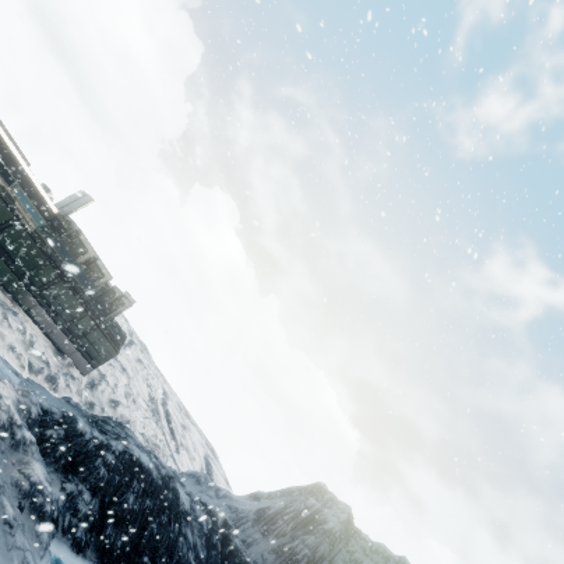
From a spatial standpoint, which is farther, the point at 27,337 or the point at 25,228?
the point at 25,228

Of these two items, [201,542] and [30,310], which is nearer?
[201,542]

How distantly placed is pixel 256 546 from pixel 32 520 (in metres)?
23.7

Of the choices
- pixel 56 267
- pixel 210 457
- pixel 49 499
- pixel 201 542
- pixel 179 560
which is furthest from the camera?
pixel 210 457

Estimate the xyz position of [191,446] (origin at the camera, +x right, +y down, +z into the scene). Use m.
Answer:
(-11.12, 20.50, 52.93)

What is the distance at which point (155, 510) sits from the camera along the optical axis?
55.7 ft

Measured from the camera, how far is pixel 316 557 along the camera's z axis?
98.9 feet

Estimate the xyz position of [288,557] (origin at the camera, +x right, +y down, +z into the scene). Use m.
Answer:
(0.45, 19.67, 29.47)

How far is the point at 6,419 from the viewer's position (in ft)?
36.3

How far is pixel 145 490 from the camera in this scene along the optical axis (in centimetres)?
1667

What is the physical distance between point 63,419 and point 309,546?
75.4 feet

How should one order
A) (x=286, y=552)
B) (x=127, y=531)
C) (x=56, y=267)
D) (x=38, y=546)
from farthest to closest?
(x=286, y=552) → (x=56, y=267) → (x=127, y=531) → (x=38, y=546)

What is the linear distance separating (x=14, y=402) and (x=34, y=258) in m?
12.8

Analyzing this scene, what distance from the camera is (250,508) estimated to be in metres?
33.6

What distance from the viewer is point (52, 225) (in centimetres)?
2553

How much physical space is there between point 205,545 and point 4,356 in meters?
12.9

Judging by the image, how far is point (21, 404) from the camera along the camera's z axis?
1318 cm

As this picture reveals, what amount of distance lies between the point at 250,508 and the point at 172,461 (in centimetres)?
924

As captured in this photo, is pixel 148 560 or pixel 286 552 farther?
pixel 286 552

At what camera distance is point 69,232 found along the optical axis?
85.7ft

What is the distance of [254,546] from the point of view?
29.8 metres

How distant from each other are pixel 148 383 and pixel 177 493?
1231 inches

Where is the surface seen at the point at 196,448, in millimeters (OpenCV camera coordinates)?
(-11060, 21740, 55161)
